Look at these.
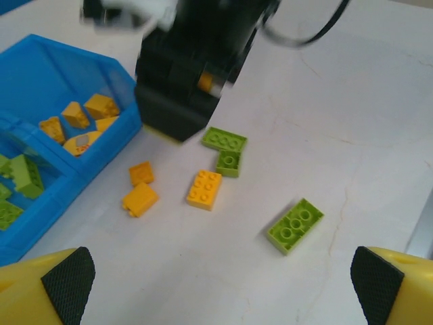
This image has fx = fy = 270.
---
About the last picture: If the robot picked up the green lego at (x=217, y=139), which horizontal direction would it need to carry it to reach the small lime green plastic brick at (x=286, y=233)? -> right
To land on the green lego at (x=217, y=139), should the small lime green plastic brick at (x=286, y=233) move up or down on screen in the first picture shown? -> up
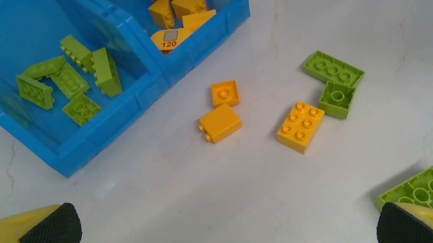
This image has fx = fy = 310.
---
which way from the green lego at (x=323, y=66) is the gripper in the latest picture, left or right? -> left
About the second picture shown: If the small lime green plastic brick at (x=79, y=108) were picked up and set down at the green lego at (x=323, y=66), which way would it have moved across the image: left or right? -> right
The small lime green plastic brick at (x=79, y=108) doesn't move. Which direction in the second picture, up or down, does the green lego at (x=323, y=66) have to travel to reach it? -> down
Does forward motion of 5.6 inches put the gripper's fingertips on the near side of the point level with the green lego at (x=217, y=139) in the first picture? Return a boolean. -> true
